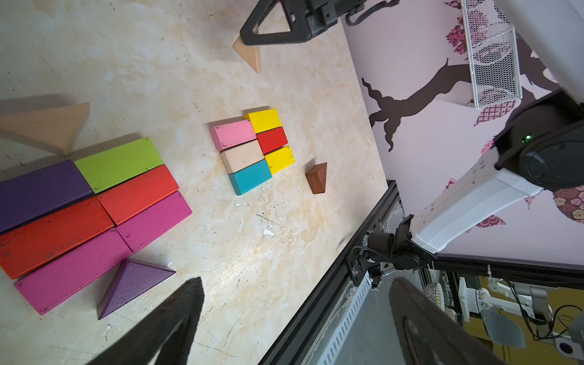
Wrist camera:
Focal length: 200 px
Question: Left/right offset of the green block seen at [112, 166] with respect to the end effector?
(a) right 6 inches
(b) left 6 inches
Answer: (b)

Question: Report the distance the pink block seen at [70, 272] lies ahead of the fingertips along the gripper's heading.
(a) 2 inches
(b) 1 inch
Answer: (a)

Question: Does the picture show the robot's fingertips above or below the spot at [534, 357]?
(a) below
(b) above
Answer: (b)

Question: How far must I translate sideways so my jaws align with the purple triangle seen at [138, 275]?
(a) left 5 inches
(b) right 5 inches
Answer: (a)

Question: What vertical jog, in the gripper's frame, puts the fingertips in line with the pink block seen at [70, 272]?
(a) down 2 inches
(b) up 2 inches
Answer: (a)

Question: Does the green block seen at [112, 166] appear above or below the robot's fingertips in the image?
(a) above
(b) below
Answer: (a)

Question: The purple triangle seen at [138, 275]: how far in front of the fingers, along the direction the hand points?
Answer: 2 inches.

